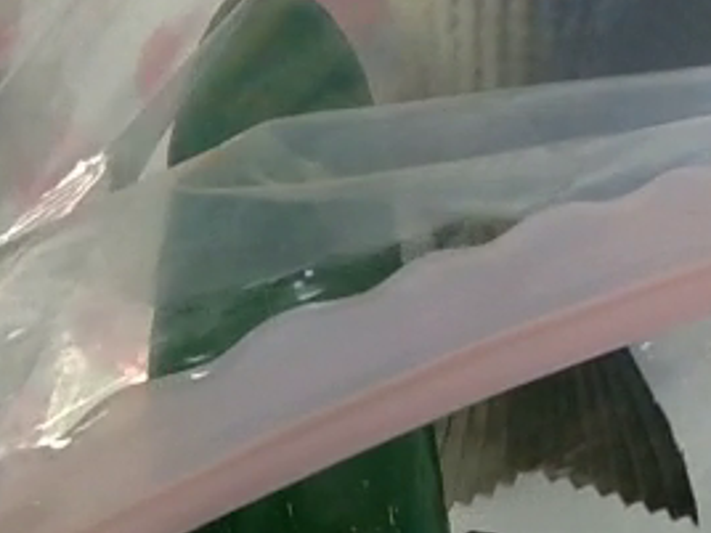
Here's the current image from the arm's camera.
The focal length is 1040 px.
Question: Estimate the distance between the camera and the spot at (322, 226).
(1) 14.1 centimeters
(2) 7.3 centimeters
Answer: (1) 14.1 centimeters

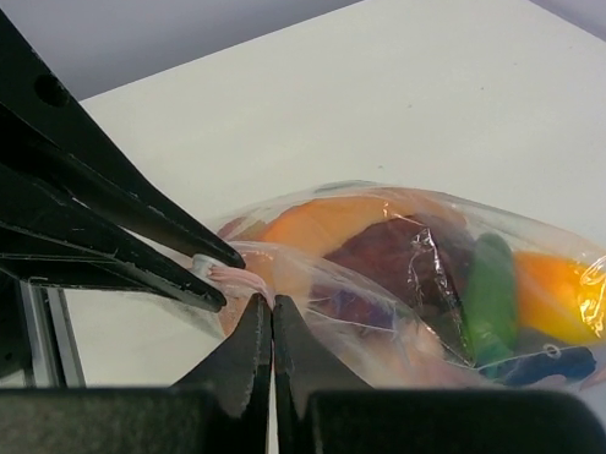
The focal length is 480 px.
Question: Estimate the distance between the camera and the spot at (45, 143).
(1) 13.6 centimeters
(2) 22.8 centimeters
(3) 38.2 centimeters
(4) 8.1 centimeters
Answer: (1) 13.6 centimeters

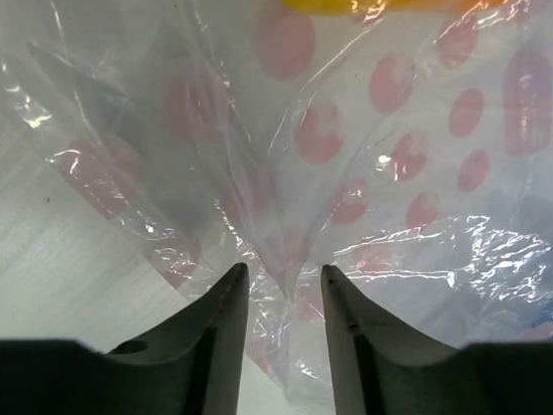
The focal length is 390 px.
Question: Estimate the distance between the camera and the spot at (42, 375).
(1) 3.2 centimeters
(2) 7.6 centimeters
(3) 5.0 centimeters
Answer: (1) 3.2 centimeters

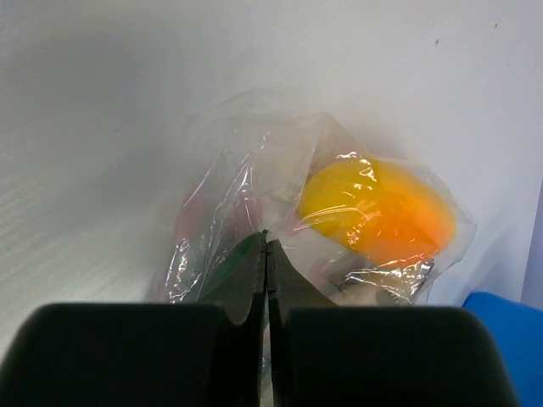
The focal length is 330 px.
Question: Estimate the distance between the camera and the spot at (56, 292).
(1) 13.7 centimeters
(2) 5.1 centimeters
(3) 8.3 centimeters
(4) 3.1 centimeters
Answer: (1) 13.7 centimeters

